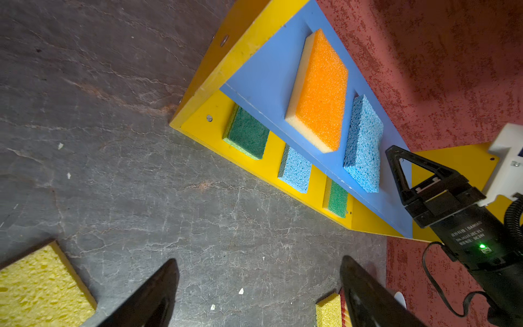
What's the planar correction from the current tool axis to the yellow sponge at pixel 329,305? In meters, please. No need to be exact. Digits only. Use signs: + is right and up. 0.16, -0.35
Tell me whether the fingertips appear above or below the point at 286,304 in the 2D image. above
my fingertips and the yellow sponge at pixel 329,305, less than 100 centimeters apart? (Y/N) Y
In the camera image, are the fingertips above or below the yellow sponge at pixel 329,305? above
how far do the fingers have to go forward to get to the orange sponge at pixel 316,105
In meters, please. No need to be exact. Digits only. 0.13
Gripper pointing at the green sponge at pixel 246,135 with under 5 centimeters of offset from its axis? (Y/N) Y
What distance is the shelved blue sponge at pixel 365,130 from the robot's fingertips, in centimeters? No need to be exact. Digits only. 26
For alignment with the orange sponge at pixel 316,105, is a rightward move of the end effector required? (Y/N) Y
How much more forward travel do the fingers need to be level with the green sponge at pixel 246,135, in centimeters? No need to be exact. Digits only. 22
